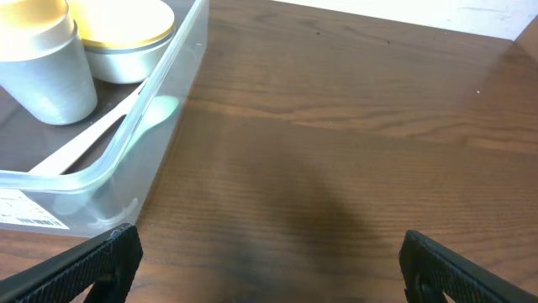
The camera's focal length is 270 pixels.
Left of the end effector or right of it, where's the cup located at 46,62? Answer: Left.
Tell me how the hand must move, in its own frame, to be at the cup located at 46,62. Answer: 175 mm to the left, 45 mm up, 150 mm forward.
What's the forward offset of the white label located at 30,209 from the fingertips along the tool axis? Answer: 68 mm.
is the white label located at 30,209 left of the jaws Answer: Yes.
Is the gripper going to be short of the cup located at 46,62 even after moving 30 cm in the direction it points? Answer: No.
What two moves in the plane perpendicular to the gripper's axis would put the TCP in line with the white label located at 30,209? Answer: 151 mm to the left, 35 mm down.
